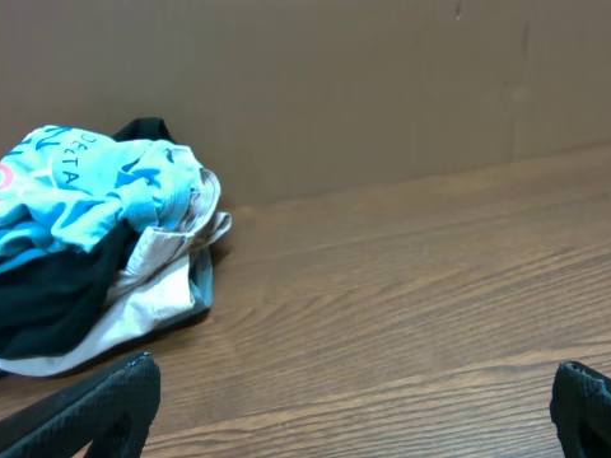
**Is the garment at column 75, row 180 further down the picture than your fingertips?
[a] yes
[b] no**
b

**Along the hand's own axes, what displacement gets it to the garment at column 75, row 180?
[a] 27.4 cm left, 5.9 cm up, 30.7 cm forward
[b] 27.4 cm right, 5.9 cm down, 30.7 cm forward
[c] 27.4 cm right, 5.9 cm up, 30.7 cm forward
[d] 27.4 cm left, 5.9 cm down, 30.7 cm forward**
d

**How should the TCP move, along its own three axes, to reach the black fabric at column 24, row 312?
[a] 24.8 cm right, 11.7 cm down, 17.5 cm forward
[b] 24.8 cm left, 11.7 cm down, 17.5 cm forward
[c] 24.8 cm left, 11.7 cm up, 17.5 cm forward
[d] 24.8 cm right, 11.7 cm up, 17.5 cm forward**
b

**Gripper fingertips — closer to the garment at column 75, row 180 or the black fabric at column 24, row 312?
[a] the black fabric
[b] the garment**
a

